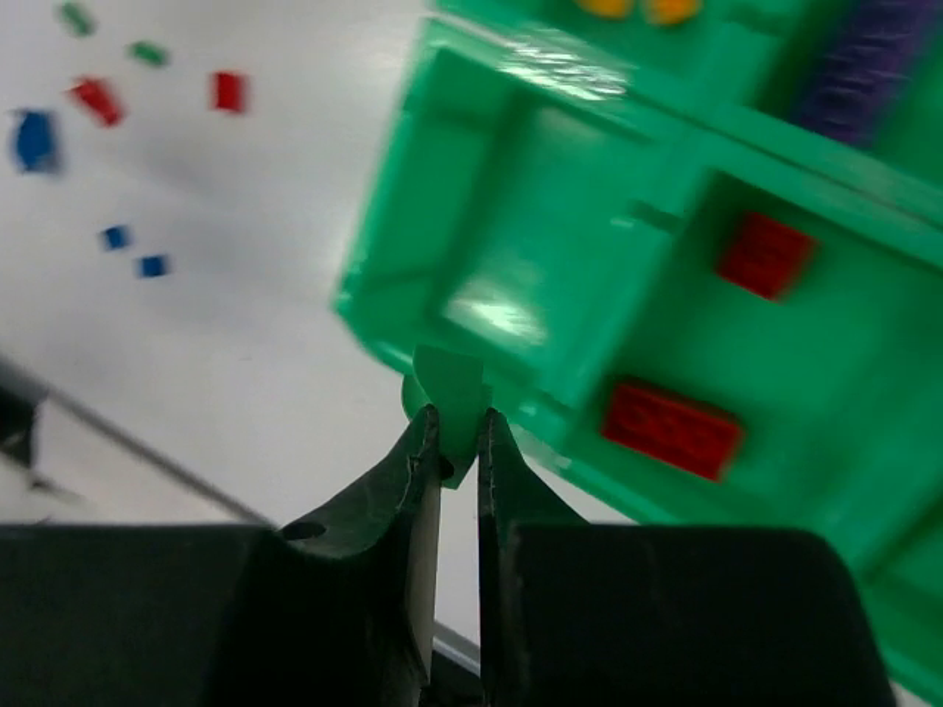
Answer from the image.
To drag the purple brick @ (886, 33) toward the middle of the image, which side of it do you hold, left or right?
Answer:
left
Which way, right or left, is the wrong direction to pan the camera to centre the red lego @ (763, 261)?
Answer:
left
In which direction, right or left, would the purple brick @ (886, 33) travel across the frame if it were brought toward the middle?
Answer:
left
